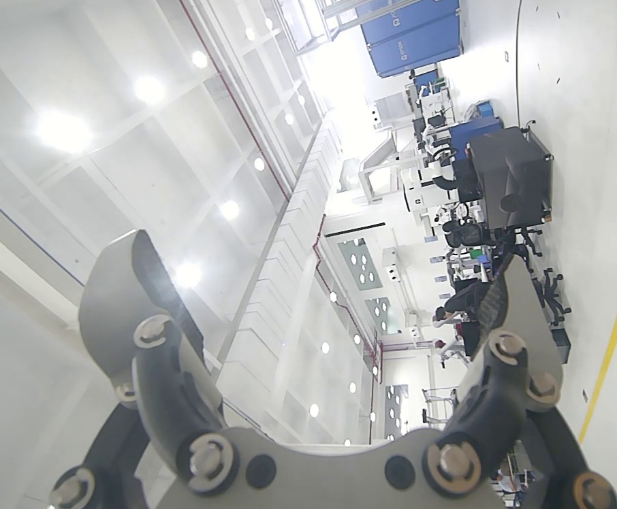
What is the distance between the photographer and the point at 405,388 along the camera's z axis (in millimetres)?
7284

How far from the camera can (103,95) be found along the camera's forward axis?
375.6cm

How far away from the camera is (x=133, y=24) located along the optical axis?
430.0 cm

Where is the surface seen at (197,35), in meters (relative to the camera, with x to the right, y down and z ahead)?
(-1.801, -3.539, 5.163)

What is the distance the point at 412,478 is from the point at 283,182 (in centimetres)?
644.4

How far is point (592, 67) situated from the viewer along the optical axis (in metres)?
1.543

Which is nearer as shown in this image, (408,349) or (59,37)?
(59,37)

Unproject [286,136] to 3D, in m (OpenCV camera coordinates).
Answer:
(-0.448, -2.382, 6.527)

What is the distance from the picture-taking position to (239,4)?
611.3cm

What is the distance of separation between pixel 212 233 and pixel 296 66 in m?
4.421

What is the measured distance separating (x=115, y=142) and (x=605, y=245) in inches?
184.13

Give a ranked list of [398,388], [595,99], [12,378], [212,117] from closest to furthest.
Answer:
1. [595,99]
2. [12,378]
3. [212,117]
4. [398,388]

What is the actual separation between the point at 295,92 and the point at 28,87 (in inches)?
196.89

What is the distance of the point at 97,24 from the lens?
3.777 m

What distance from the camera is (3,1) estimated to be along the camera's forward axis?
2.502 metres

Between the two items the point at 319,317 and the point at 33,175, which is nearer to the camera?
the point at 33,175

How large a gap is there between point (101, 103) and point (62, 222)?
1589mm

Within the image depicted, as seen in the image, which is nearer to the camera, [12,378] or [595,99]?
[595,99]

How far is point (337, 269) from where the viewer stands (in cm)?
705.5

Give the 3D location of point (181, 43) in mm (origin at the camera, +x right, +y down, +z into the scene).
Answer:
(-1977, -3272, 4963)

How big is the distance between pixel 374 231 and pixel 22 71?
19.319ft

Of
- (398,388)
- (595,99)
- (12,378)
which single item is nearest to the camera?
(595,99)

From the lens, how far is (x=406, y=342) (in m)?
7.709
